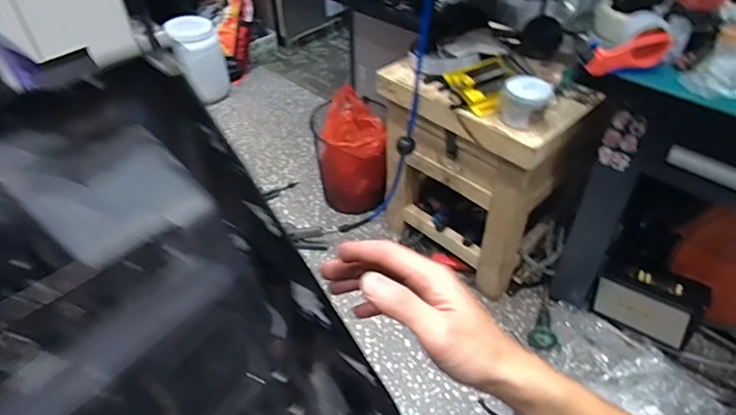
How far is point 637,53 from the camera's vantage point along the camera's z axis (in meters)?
1.017

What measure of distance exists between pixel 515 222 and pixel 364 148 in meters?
0.513

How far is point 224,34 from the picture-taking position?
226.3 cm

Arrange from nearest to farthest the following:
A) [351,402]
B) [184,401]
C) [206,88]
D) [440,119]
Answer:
1. [184,401]
2. [351,402]
3. [440,119]
4. [206,88]

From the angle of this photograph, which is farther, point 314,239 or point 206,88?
point 206,88

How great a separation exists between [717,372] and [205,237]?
5.277ft

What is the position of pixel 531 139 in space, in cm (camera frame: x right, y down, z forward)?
(36.7, -15.2, 111.7)

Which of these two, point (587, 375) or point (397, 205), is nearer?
point (587, 375)

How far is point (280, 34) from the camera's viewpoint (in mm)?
2501

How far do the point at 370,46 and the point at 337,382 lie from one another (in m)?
1.390

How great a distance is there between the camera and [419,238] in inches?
64.99

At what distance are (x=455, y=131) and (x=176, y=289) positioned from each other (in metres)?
1.087

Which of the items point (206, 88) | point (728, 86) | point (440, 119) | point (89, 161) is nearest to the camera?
point (89, 161)

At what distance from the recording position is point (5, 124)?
0.289m

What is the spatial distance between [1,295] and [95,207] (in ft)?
0.208

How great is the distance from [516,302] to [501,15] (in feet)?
3.114

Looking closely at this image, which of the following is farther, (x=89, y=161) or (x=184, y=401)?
(x=89, y=161)

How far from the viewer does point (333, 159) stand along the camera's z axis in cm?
166.5

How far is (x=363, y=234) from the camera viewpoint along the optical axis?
68.95 inches

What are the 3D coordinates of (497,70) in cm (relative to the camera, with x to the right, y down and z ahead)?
(31.1, -32.9, 119.7)

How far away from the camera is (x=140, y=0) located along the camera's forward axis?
2.049m

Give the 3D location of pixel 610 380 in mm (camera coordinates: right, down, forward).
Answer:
(644, 461, 1324)

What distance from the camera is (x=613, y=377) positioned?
1322 millimetres
